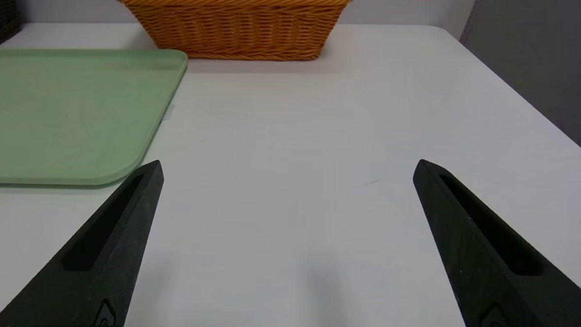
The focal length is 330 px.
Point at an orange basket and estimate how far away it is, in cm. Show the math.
Location: (230, 29)
Opposite edges: (145, 30), (331, 30)
Apparent size = 331 - 145 = 186 px
Real size: about 23.7 cm
Distance from the camera = focal length * real size / apparent size = 330 * 23.7 / 186 = 42.0 cm
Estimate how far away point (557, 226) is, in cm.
22.7
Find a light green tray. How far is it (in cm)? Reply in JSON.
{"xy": [47, 115], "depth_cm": 34.0}
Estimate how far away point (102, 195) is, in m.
0.255
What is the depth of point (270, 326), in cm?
17.8
